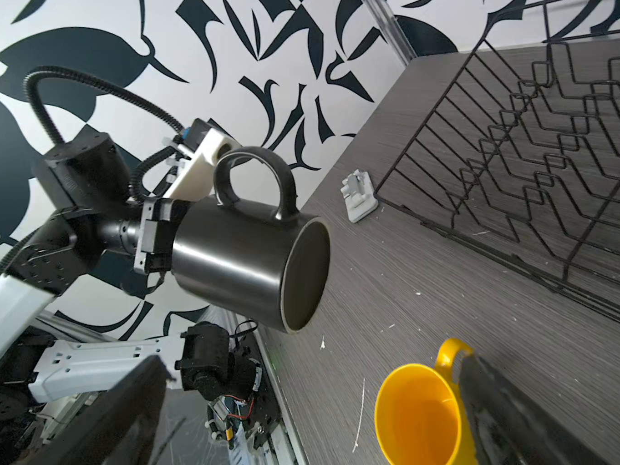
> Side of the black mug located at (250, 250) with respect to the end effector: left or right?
Left
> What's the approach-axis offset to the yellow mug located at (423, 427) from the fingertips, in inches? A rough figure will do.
5 inches
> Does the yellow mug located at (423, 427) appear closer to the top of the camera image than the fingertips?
No
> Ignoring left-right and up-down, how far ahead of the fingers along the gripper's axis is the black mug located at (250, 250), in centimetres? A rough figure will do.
10 centimetres
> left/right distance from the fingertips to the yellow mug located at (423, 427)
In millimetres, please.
119 millimetres right
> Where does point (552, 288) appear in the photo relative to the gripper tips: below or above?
Above
